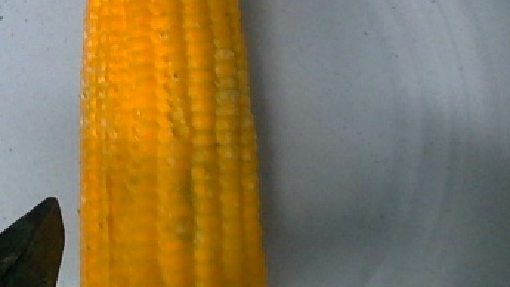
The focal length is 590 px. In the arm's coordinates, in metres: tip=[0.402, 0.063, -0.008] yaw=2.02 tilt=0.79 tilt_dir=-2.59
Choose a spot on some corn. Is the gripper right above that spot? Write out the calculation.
Corn: pixel (172, 233)
Going straight down, the gripper lands at: (296, 224)
Error right in the image ≈ -0.029 m
Error up in the image ≈ -0.004 m
Image right, in the arm's axes = (cos(yaw), sin(yaw)) = (cos(2.02), sin(2.02)) = (-0.434, 0.901)
Image up, in the arm's axes = (-sin(yaw), cos(yaw)) = (-0.901, -0.434)
Move = error right · image right + error up · image up = -0.029 · (-0.434, 0.901) + (-0.004) · (-0.901, -0.434) = (0.016, -0.024) m
Target = tip + move = (0.402, 0.063) + (0.016, -0.024) = (0.418, 0.039) m
Distance to move = √(0.016² + (-0.024)²) = 0.029 m
Lined up (within 0.02 m)? 0.029 ≥ 0.02, so no
